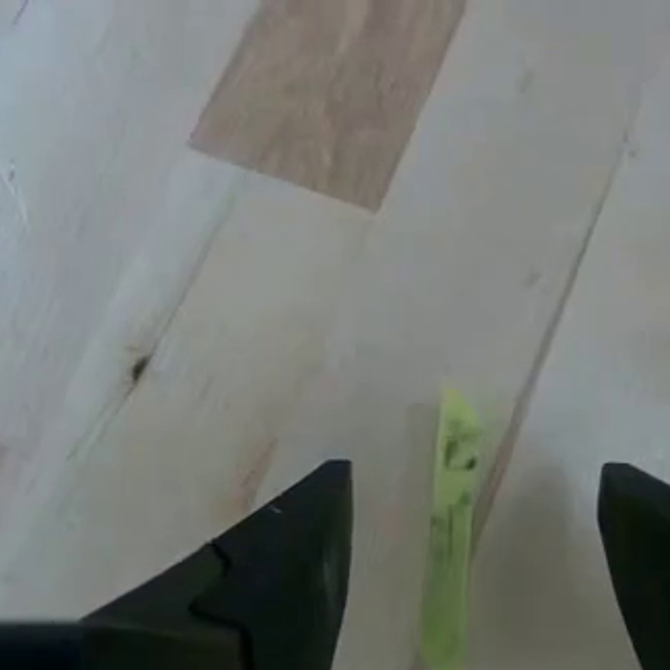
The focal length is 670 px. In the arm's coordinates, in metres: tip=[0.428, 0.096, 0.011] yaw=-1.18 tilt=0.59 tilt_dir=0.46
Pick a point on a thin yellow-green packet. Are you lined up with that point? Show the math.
Thin yellow-green packet: pixel (458, 466)
Spot straight below the gripper: (474, 496)
Gap right in the image ≈ -0.003 m
Gap up in the image ≈ 0.007 m
Image right, in the arm's axes = (cos(yaw), sin(yaw)) = (cos(-1.18), sin(-1.18)) = (0.381, -0.925)
Image up, in the arm's axes = (-sin(yaw), cos(yaw)) = (0.925, 0.381)
Move = gap right · image right + gap up · image up = -0.003 · (0.381, -0.925) + 0.007 · (0.925, 0.381) = (0.005, 0.005) m
Target = tip + move = (0.428, 0.096) + (0.005, 0.005) = (0.433, 0.101) m
Distance to move = √(0.005² + 0.005²) = 0.007 m
Lined up (within 0.02 m)? 0.007 < 0.02, so yes
